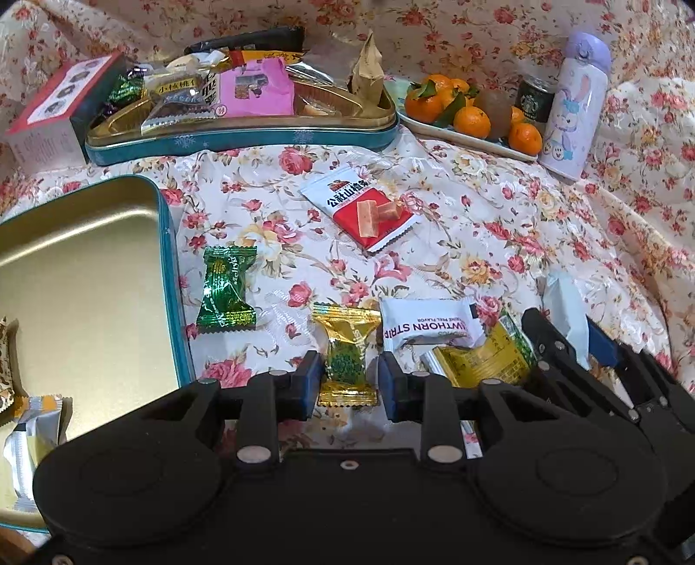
Between the fruit plate near (474, 143) and the open teal tin near (170, 270), the one that comes first in depth is the open teal tin.
Between the point at (474, 330) and the can near (532, 98), the one that comes first in depth is the point at (474, 330).
Between the gold-wrapped candy near (348, 348) and the lilac bottle near (574, 104), the one that comes first in depth is the gold-wrapped candy.
Between the white hawthorn strip packet near (430, 326) and the red-and-white packet near (365, 209), the one that comes first in depth is the white hawthorn strip packet.
